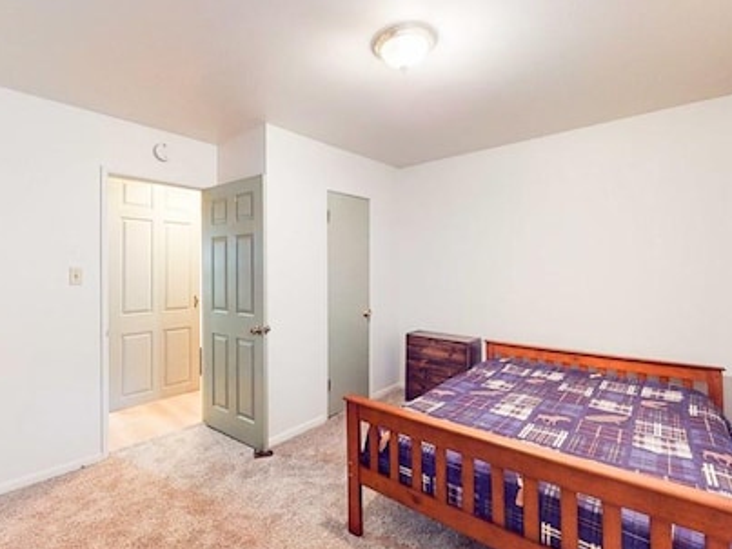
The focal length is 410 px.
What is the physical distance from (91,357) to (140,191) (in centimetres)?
174

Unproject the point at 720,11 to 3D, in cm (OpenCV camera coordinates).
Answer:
(142, -107, 179)

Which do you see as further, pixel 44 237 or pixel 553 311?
pixel 553 311

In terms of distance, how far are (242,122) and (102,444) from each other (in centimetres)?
236

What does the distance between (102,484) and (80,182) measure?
1841 millimetres

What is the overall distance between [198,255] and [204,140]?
1414 millimetres

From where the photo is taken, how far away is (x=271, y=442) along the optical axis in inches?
113

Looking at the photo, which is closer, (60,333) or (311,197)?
(60,333)

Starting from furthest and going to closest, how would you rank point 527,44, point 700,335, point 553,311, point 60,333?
point 553,311, point 700,335, point 60,333, point 527,44

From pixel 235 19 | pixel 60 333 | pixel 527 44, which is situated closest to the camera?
pixel 235 19

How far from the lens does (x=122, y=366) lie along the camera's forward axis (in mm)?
3492

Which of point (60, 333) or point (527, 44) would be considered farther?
point (60, 333)

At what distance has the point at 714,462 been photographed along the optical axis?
5.77 feet

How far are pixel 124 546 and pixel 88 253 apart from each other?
1687mm

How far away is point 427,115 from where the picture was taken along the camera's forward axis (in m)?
2.80

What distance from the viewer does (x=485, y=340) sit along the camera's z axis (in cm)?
364

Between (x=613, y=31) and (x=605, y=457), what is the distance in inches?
71.4

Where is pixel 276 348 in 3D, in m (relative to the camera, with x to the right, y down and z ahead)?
(-0.67, 0.53, 2.93)

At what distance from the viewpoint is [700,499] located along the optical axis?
4.10ft

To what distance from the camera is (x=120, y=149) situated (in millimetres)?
2610

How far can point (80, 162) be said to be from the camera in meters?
2.42

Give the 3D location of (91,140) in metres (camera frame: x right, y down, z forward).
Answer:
(-1.80, -0.87, 2.46)

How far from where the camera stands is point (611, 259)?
124 inches
